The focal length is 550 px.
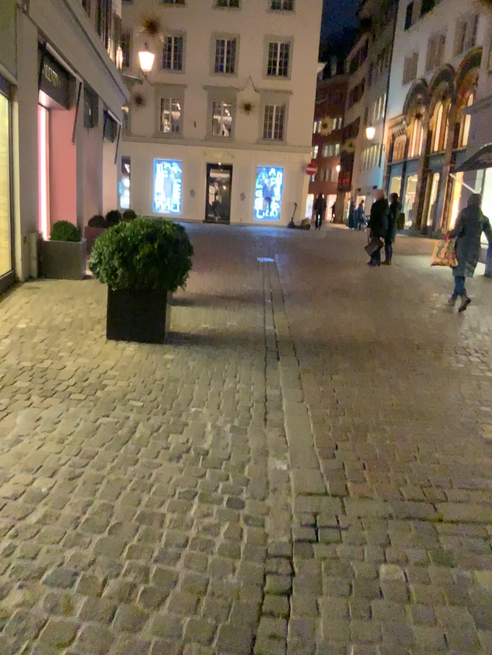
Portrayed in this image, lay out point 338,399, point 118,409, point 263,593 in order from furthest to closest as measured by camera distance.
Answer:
point 338,399, point 118,409, point 263,593

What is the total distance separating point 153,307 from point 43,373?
3.92ft

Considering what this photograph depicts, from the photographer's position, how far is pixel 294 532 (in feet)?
7.31

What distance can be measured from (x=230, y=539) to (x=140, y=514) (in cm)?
38

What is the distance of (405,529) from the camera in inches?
89.4

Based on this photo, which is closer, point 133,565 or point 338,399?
point 133,565

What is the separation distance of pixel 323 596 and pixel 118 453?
1.25 m

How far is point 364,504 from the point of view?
8.05ft

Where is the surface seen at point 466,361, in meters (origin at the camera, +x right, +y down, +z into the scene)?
(1.92, 0.35, 4.74)

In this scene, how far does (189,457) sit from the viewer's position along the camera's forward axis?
2.74m

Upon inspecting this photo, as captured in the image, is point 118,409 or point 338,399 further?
point 338,399

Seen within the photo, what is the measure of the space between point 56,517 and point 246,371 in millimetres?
2248

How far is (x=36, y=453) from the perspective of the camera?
103 inches

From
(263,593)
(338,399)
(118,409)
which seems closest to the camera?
(263,593)

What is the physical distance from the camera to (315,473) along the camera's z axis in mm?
2713

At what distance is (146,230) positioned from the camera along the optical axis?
446 cm

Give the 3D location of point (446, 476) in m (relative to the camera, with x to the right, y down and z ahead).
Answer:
(1.01, 0.78, 2.74)

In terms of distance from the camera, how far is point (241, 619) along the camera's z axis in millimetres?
1740

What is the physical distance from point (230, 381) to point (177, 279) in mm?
1207

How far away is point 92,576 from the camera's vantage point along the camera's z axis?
184 cm

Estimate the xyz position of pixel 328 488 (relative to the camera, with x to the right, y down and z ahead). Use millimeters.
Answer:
(391, 795, 2576)

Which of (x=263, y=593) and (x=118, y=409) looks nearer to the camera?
(x=263, y=593)

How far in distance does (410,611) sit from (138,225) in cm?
350
